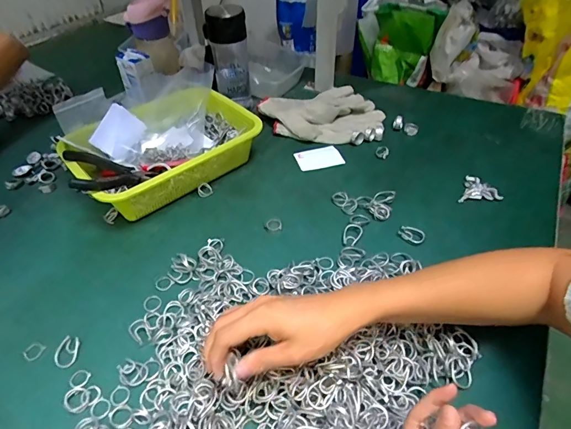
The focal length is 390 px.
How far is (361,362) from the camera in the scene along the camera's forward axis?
0.381 metres

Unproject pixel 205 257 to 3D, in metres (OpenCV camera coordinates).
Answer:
(-0.102, 0.054, 0.497)

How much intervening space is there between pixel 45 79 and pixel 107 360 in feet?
2.373

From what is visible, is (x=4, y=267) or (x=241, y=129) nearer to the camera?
(x=4, y=267)

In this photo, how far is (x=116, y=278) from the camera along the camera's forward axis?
1.582ft

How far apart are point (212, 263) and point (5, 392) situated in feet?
0.798

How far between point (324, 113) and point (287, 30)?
1.689 meters

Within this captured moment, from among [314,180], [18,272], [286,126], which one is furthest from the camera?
[286,126]

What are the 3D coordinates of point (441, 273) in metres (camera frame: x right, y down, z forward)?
(0.142, 0.054, 0.357)

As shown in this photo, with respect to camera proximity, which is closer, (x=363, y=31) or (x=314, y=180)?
(x=314, y=180)

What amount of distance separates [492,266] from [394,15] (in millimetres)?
1635

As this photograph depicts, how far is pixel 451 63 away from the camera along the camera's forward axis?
1.488 m

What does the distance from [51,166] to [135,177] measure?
8.04 inches

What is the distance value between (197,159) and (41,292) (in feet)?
0.851

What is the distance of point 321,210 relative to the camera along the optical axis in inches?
22.13

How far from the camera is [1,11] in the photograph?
1763 millimetres

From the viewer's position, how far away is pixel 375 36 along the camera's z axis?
174.6 cm

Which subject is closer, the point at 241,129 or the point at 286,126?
the point at 241,129

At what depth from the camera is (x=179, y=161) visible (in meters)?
0.596

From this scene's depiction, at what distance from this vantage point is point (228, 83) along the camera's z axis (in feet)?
2.425

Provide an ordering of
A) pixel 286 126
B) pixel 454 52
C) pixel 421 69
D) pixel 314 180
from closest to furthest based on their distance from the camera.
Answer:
pixel 314 180 → pixel 286 126 → pixel 454 52 → pixel 421 69

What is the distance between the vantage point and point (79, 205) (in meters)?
0.580

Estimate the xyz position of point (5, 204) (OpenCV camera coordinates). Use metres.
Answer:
(-0.420, -0.014, 0.588)
